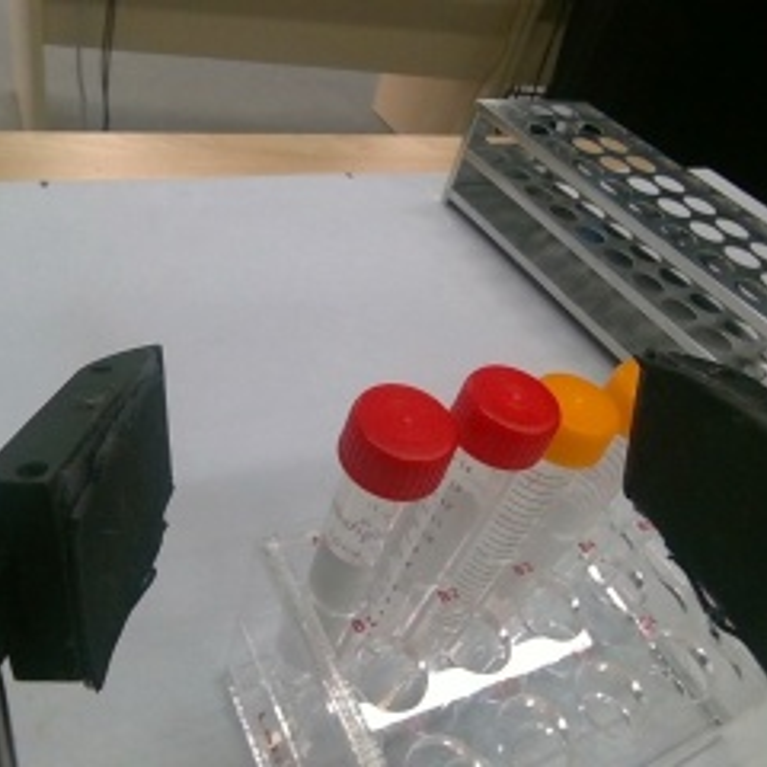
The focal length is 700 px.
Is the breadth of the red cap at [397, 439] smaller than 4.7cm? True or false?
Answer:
True
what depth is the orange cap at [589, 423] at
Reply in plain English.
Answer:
It's roughly 15.0cm from the lens.
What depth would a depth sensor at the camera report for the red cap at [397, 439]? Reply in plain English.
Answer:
Somewhere near 12.5cm.
